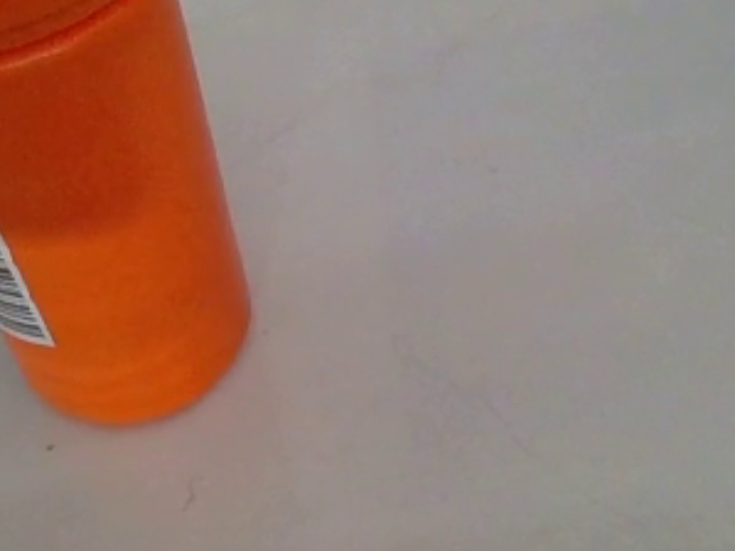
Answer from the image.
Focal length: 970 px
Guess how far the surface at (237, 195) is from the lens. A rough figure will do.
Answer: 24 cm
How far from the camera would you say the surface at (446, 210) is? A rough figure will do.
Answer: 24 cm
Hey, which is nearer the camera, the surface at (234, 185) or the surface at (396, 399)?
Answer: The surface at (396, 399)
